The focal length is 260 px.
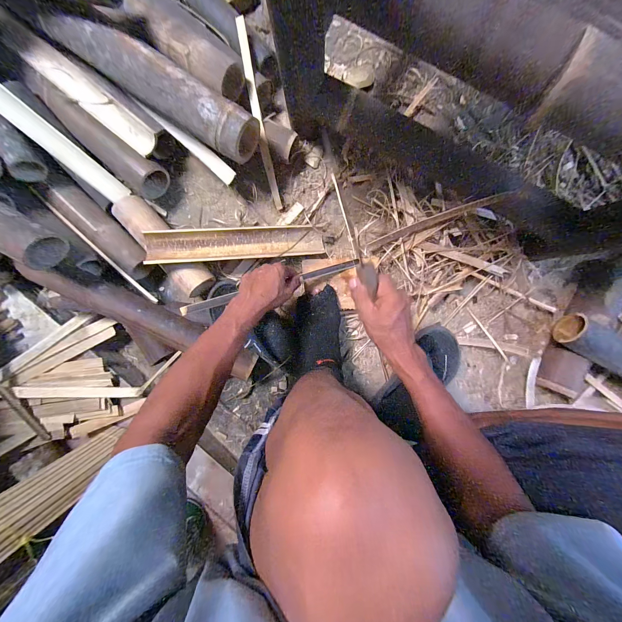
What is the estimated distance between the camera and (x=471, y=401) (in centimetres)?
62.7

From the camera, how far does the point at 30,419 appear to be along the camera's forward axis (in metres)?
0.553

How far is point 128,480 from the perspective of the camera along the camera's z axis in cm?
22.9

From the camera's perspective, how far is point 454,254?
0.561m

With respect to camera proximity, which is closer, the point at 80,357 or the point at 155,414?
the point at 155,414

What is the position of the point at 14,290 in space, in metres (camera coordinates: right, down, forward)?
(-0.656, -0.045, 0.579)

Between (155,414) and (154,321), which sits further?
(154,321)

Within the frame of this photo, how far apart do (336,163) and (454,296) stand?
0.403 meters

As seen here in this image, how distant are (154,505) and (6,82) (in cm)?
79.3

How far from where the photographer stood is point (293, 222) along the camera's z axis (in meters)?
0.598

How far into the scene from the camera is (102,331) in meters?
0.594

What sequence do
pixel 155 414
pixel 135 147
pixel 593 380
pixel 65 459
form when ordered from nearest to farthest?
1. pixel 155 414
2. pixel 65 459
3. pixel 135 147
4. pixel 593 380

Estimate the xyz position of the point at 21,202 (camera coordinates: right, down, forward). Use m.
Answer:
(-0.579, -0.217, 0.523)

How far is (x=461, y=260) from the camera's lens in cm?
56.2

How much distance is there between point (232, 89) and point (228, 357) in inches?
18.66

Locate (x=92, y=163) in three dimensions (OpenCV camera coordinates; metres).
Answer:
(-0.451, -0.306, 0.540)

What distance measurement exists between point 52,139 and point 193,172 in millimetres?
252

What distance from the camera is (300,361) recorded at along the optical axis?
1.909ft

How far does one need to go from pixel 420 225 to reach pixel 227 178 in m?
0.409

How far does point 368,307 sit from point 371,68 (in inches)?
21.44

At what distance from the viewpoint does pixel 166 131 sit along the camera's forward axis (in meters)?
0.536

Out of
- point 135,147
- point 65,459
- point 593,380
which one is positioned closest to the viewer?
point 65,459
